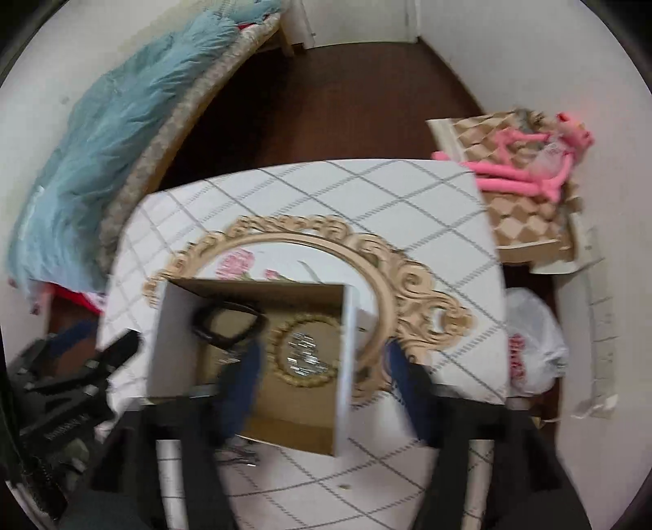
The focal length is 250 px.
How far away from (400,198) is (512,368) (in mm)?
444

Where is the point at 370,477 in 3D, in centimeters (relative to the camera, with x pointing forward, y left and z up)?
(17.8, -4.4, -18.8)

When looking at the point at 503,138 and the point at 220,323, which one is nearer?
the point at 220,323

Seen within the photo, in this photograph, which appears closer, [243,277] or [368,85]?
[243,277]

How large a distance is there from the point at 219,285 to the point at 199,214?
180 millimetres

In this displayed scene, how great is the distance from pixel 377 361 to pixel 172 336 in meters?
0.20

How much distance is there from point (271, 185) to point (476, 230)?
260 mm

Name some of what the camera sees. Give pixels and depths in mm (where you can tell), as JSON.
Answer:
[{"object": "box", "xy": [171, 338], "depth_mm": 211}, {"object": "white plastic bag", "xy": [534, 338], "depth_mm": 415}, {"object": "bead bracelet", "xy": [285, 371]}]

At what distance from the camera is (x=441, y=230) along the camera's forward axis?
0.25 meters

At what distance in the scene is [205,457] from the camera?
50 millimetres

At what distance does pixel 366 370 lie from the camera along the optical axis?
0.22 m

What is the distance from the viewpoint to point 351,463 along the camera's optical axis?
7.37 inches

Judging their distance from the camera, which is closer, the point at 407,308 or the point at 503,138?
the point at 407,308

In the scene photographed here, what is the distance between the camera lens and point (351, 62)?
4.060ft

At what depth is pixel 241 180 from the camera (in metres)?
0.33

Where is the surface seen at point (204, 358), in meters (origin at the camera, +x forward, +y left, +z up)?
(0.247, 0.133, -0.090)

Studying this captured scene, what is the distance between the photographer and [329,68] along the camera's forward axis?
1.24 meters

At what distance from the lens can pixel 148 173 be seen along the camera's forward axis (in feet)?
1.60
